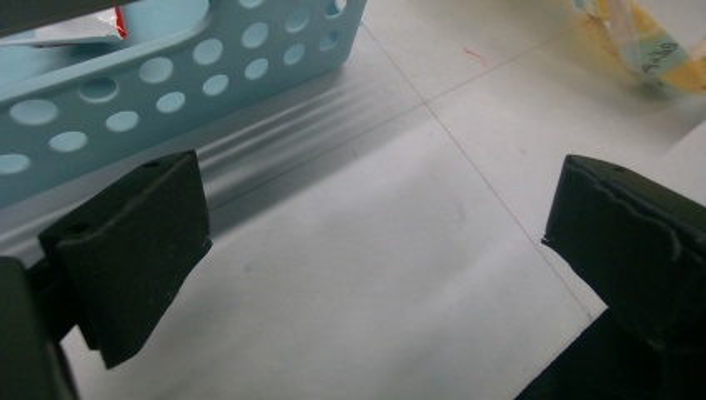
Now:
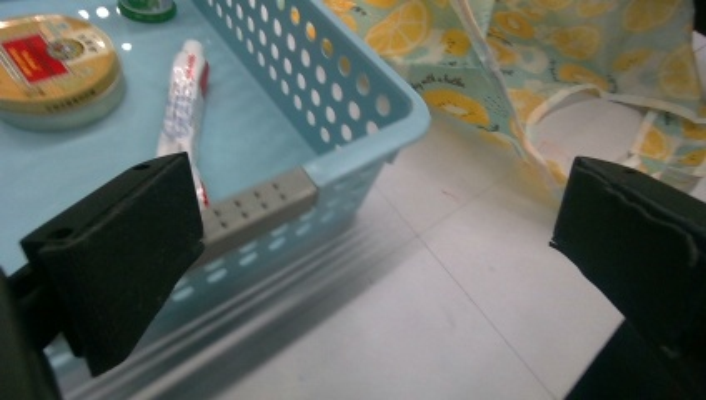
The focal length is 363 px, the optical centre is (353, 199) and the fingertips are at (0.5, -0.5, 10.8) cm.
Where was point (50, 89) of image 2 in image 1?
out of view
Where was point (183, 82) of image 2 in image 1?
out of view
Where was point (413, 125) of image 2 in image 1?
out of view
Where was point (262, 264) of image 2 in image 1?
[202, 120]
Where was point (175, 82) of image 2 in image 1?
out of view
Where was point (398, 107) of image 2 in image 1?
out of view
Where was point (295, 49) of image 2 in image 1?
out of view
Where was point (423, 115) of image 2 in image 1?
out of view
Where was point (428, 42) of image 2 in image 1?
out of view
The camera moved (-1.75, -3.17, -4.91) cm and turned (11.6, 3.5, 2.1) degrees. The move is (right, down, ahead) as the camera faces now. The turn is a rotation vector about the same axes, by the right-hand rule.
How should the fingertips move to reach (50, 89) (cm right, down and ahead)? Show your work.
Match in image 1: out of view, so can't triangulate
Estimated depth ~ 18.4 cm
Right of the camera ~ -15.5 cm
Down from the camera ~ -5.7 cm
From the fingertips = (right, down, depth) - fingertips = (-15.5, -5.7, 18.4) - (0.5, -0.5, 10.8) = (-16.0, -5.2, 7.6) cm
Between the fingers? no
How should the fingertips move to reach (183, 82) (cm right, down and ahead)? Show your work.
Match in image 1: out of view, so can't triangulate
Estimated depth ~ 20.8 cm
Right of the camera = (x - centre x) * depth / focal length = (183 - 353) * 20.8 / 363 = -9.7 cm
Down from the camera = (y - centre y) * depth / focal length = (82 - 199) * 20.8 / 363 = -6.7 cm
From the fingertips = (right, down, depth) - fingertips = (-9.7, -6.7, 20.8) - (0.5, -0.5, 10.8) = (-10.2, -6.2, 10.0) cm
Between the fingers? no
